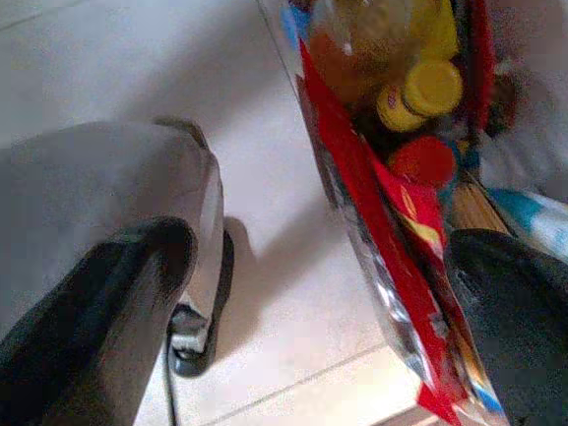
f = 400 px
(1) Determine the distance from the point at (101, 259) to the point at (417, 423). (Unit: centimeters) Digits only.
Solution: 58.8
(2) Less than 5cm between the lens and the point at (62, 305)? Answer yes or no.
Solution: no
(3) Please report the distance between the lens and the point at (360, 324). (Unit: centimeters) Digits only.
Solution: 58.5
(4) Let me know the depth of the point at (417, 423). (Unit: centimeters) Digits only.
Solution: 54.3
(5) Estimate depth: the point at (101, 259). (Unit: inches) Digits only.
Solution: 2.9
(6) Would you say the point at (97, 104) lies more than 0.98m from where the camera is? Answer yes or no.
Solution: no
